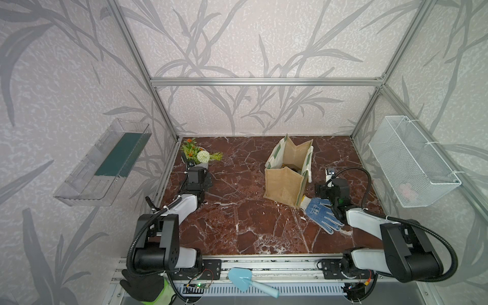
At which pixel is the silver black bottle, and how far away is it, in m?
(153, 208), 0.745 m
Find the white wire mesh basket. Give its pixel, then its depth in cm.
(408, 173), 80.7 cm
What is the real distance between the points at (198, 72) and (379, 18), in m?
0.837
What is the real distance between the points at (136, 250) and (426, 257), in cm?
66.8
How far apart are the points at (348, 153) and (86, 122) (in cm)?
124.9
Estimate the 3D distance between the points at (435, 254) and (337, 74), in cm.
82.6
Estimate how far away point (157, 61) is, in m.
0.898
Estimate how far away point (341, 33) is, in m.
0.816
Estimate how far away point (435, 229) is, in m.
0.713
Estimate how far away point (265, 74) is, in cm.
95.5
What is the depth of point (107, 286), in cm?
71.7
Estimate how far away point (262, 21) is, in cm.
78.0
